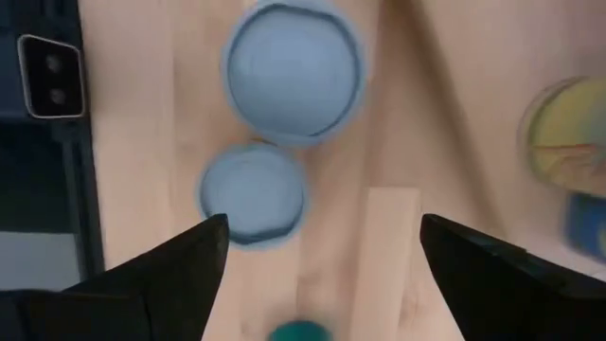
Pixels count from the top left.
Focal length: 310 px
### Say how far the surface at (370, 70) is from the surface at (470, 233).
Approximately 148 millimetres

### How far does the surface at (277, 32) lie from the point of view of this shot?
Approximately 136 millimetres

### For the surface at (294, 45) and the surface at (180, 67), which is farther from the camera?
The surface at (180, 67)

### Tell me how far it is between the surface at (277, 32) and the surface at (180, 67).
Approximately 92 millimetres

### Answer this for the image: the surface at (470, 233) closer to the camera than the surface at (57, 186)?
Yes

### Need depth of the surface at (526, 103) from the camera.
Approximately 200 millimetres

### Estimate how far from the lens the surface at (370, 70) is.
Approximately 209 millimetres

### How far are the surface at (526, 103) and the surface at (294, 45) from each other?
Approximately 164 millimetres

